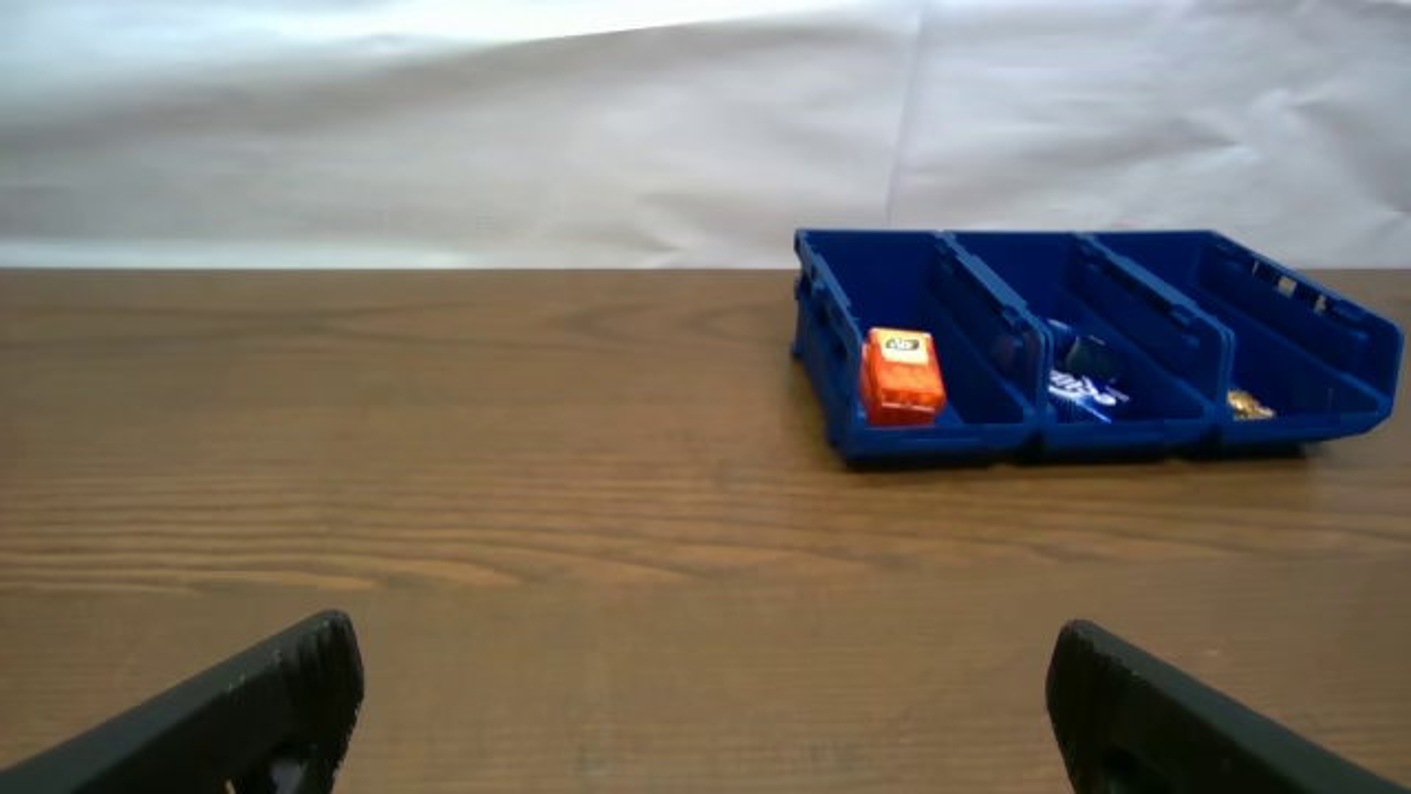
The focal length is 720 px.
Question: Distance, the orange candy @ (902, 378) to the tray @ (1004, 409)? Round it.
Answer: 6 cm.

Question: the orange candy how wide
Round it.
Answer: 4 cm.

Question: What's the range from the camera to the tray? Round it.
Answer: 38 cm.

